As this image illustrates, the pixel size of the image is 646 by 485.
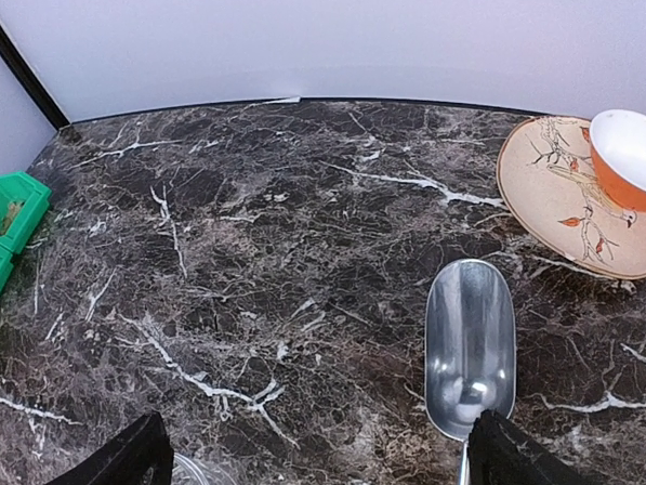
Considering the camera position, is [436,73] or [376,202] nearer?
[376,202]

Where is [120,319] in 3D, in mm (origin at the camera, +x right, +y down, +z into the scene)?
(-209, 79, 338)

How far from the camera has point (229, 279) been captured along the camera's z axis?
13.26 inches

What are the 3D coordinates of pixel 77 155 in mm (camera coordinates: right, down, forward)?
(-453, -163, 569)

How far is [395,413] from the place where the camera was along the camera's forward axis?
0.24 metres

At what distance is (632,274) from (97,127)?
83.1 centimetres

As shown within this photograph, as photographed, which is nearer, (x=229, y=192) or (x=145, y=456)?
(x=145, y=456)

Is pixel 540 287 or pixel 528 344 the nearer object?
pixel 528 344

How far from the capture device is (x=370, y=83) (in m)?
0.46

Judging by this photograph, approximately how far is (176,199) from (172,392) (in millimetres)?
231

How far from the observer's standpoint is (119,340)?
0.32 meters

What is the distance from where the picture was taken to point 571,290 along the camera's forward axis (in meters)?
0.26

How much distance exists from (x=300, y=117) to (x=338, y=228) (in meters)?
0.19

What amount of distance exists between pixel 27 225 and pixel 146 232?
0.832 ft

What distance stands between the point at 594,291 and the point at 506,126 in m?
0.21

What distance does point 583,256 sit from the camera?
255 mm

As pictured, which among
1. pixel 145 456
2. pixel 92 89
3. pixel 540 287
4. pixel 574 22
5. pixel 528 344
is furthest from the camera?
pixel 92 89

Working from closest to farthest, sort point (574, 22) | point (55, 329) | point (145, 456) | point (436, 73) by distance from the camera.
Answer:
point (145, 456) < point (574, 22) < point (55, 329) < point (436, 73)

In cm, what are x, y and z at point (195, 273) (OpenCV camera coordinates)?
(-12.6, 3.0, 35.0)

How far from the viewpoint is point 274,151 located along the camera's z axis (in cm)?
42.8

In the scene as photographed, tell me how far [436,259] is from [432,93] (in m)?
0.25

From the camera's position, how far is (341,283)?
311mm

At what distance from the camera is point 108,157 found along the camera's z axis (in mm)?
527
